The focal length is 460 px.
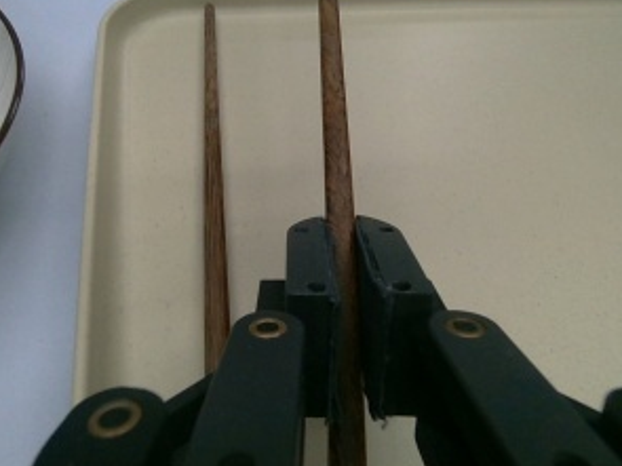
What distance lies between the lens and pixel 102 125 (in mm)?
146

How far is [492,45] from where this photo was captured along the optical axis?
221 mm

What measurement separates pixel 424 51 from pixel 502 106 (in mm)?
45

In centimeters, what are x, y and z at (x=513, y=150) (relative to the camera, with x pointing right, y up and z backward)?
(7.7, 3.1, -17.6)

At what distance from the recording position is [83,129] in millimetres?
159

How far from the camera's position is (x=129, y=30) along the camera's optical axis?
7.48 inches

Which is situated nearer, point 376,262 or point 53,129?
point 376,262

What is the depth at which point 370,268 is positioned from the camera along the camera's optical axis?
85 millimetres

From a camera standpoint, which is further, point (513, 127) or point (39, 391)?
point (513, 127)

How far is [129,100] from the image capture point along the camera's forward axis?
168 mm

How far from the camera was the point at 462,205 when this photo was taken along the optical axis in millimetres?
156

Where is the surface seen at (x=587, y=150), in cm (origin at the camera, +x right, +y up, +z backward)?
(10.8, 3.2, -18.2)

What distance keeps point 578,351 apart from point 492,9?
188mm

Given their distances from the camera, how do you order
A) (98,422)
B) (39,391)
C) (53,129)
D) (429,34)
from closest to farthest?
(98,422) < (39,391) < (53,129) < (429,34)

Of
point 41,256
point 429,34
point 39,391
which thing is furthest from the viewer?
point 429,34

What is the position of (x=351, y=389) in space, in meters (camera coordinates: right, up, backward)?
(0.007, -0.029, -0.084)

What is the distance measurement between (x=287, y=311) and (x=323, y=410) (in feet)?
0.061

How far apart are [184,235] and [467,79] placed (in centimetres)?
14.2

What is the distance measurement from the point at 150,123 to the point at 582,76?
0.193 metres

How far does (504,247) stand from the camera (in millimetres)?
148

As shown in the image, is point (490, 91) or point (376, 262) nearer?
point (376, 262)

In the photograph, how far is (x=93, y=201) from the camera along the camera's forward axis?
0.410 feet

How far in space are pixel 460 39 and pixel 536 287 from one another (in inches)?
5.37
